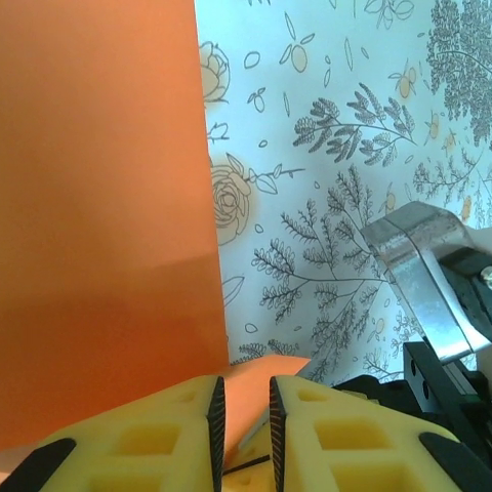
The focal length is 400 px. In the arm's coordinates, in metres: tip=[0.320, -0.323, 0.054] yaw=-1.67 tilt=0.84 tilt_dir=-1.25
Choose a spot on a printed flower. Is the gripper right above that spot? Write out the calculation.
Printed flower: pixel (214, 66)
Where the gripper would land: (157, 350)
Error right in the image ≈ 0.023 m
Error up in the image ≈ 0.086 m
Image right, in the arm's axes = (cos(yaw), sin(yaw)) = (cos(-1.67), sin(-1.67)) = (-0.099, -0.995)
Image up, in the arm's axes = (-sin(yaw), cos(yaw)) = (0.995, -0.099)
Move = error right × image right + error up × image up = 0.023 × (-0.099, -0.995) + 0.086 × (0.995, -0.099) = (0.083, -0.031) m
Target = tip + move = (0.320, -0.323) + (0.083, -0.031) = (0.403, -0.354) m
Distance to move = √(0.083² + (-0.031)²) = 0.089 m
Lined up (within 0.02 m)? 0.089 ≥ 0.02, so no
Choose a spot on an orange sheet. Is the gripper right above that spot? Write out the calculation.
Orange sheet: pixel (65, 282)
Where the gripper would land: (157, 350)
Error right in the image ≈ -0.026 m
Error up in the image ≈ 0.026 m
Image right, in the arm's axes = (cos(yaw), sin(yaw)) = (cos(-1.67), sin(-1.67)) = (-0.099, -0.995)
Image up, in the arm's axes = (-sin(yaw), cos(yaw)) = (0.995, -0.099)
Move = error right × image right + error up × image up = -0.026 × (-0.099, -0.995) + 0.026 × (0.995, -0.099) = (0.028, 0.023) m
Target = tip + move = (0.320, -0.323) + (0.028, 0.023) = (0.348, -0.300) m
Distance to move = √(0.028² + 0.023²) = 0.036 m
Lined up (within 0.02 m)? 0.036 ≥ 0.02, so no
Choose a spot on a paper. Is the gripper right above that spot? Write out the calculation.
Paper: pixel (352, 110)
Where the gripper would land: (157, 350)
Error right in the image ≈ 0.102 m
Error up in the image ≈ 0.083 m
Image right, in the arm's axes = (cos(yaw), sin(yaw)) = (cos(-1.67), sin(-1.67)) = (-0.099, -0.995)
Image up, in the arm's axes = (-sin(yaw), cos(yaw)) = (0.995, -0.099)
Move = error right × image right + error up × image up = 0.102 × (-0.099, -0.995) + 0.083 × (0.995, -0.099) = (0.072, -0.110) m
Target = tip + move = (0.320, -0.323) + (0.072, -0.110) = (0.392, -0.433) m
Distance to move = √(0.072² + (-0.110)²) = 0.131 m
Lined up (within 0.02 m)? 0.131 ≥ 0.02, so no
